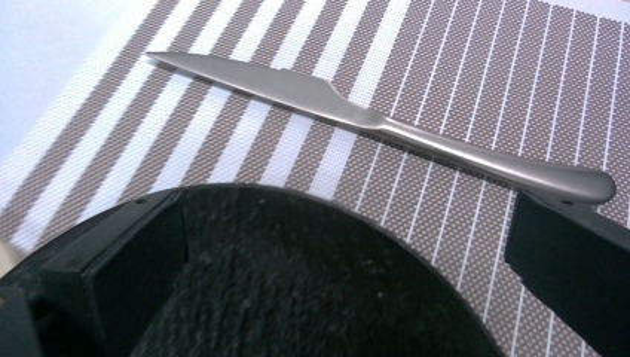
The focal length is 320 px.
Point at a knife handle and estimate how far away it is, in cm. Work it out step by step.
Pixel: (583, 185)
Edges: (395, 139), (614, 193)
Apparent size = √((614 - 395)² + (193 - 139)²) = 226 px
Real size ≈ 10.1 cm
Distance = focal length × real size / apparent size = 320 × 10.1 / 226 = 14.3 cm
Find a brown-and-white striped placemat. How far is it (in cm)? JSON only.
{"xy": [497, 73], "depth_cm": 16.8}
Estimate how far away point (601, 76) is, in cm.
16.7
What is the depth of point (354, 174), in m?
0.15
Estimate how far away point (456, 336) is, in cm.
11.0
